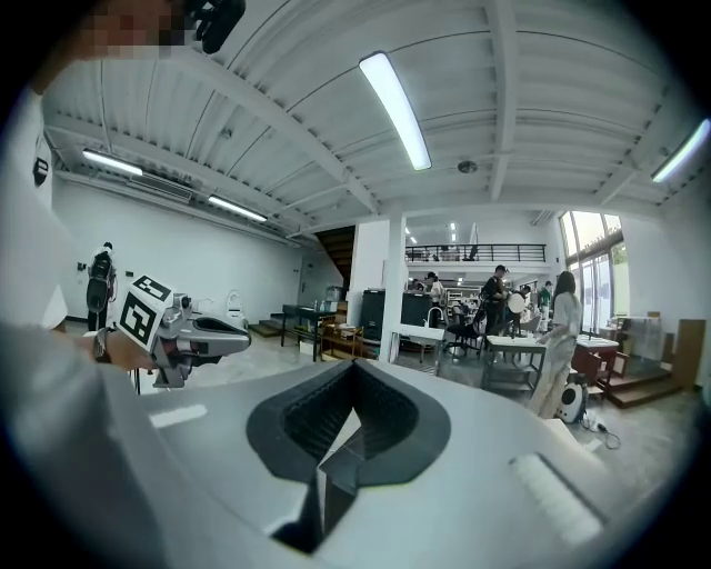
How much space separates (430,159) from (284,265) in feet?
16.095

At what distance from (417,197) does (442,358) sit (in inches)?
106.81

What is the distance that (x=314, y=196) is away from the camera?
2.429 metres

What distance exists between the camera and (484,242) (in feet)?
21.109

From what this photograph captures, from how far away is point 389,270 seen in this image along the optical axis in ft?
8.828

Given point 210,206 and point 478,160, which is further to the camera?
point 210,206

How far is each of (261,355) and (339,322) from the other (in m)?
1.560

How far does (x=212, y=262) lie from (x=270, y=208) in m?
2.067

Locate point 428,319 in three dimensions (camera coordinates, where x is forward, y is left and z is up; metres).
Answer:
(2.442, -1.108, -0.611)

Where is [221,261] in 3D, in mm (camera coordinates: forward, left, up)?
(3570, 3375, 454)

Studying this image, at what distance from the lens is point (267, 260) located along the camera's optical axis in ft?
15.257

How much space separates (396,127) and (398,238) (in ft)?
5.666

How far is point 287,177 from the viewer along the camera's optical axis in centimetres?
230.5

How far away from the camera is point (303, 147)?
1.521 m

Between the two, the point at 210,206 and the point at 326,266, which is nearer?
the point at 210,206

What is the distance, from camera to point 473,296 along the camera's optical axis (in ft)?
21.173

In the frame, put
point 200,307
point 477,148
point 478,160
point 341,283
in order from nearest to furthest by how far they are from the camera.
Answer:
1. point 477,148
2. point 478,160
3. point 200,307
4. point 341,283

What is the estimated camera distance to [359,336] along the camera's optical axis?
116.24 inches

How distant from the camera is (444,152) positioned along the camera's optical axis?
5.111ft

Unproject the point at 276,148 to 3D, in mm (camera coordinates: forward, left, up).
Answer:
(1697, 1013, 1664)

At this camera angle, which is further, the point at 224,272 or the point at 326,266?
the point at 326,266

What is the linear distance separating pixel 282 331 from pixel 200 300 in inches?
84.23

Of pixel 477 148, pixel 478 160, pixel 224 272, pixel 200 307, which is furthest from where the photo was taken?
pixel 224 272
